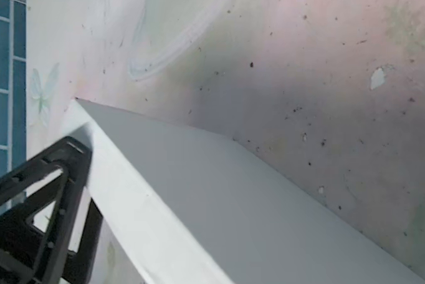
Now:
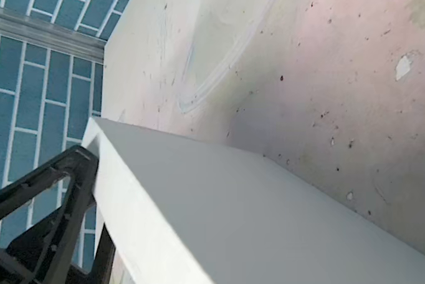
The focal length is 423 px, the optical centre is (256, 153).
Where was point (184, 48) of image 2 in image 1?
[135, 10]
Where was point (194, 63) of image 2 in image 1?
[147, 29]
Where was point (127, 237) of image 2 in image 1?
[144, 248]
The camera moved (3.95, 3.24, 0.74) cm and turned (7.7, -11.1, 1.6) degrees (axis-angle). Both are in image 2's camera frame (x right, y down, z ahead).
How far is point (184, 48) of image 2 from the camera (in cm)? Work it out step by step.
Same point in image 1: (135, 10)
Lens distortion: small, but non-square pixels can throw off triangulation
Depth ≈ 48.3 cm
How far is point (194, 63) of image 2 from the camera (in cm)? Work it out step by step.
Same point in image 1: (147, 29)
Lens distortion: small, but non-square pixels can throw off triangulation
Depth ≈ 45.6 cm
